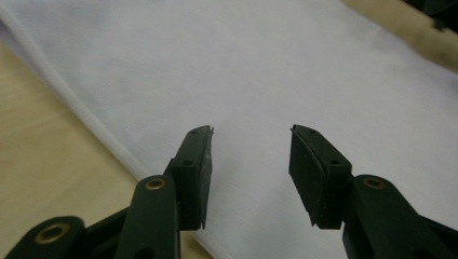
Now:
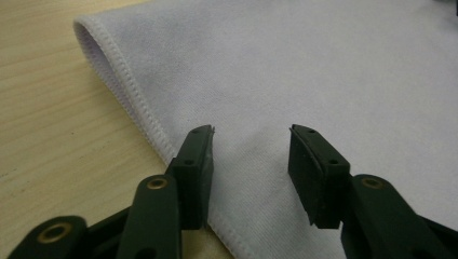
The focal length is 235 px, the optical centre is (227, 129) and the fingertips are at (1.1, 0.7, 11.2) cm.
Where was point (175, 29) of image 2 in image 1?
[73, 11]
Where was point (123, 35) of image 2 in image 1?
[23, 11]
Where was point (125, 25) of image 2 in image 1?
[25, 4]
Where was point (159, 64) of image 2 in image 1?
[60, 35]
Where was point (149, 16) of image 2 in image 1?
[48, 1]
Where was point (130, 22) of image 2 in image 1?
[29, 2]
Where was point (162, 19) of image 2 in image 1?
[60, 3]
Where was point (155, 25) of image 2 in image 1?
[53, 7]
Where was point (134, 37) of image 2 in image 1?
[33, 14]
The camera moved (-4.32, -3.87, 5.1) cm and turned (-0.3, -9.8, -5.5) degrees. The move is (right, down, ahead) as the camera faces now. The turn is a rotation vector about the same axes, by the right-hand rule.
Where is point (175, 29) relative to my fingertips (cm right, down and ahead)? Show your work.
Same point in image 1: (73, 11)
Lens distortion: small
With the camera's turn undone = (73, 11) rotated by (0.3, 9.8, 5.5) degrees = (135, 8)
Parallax in x = 135 - 175 = -40 px
Pixels from centre = 135 - 227 = -92 px
Depth = (focal length · move right - pixels from centre · move ahead) / parallax = (235 · (-4.32) - (-92) · 5.1) / (-40) = (-1015.2 - (-469.2)) / (-40) = -546 / (-40) = 13.7 cm
Right of the camera = (x - centre x) · depth / focal length = (175 - 227) · 13.7 / 235 = -3.0 cm
Down from the camera = (y - centre y) · depth / focal length = (29 - 129) · 13.7 / 235 = -5.8 cm
From the fingertips = (right, down, depth) - fingertips = (-3.0, -5.8, 13.7) - (1.1, 0.7, 11.2) = (-4.1, -6.5, 2.5) cm
Would the fingertips close on that exact spot? no
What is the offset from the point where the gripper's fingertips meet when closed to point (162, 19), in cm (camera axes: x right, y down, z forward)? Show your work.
Same point in image 1: (60, 3)
Lens distortion: small
With the camera's turn undone = (60, 3) rotated by (0.3, 9.8, 5.5) degrees = (125, 1)
Parallax in x = 125 - 162 = -37 px
Pixels from centre = 125 - 227 = -102 px
Depth = (focal length · move right - pixels from centre · move ahead) / parallax = (235 · (-4.32) - (-102) · 5.1) / (-37) = (-1015.2 - (-520.2)) / (-37) = -495 / (-37) = 13.4 cm
Right of the camera = (x - centre x) · depth / focal length = (162 - 227) · 13.4 / 235 = -3.7 cm
Down from the camera = (y - centre y) · depth / focal length = (19 - 129) · 13.4 / 235 = -6.3 cm
From the fingertips = (right, down, depth) - fingertips = (-3.7, -6.3, 13.4) - (1.1, 0.7, 11.2) = (-4.8, -7.0, 2.2) cm
Would the fingertips close on that exact spot? no
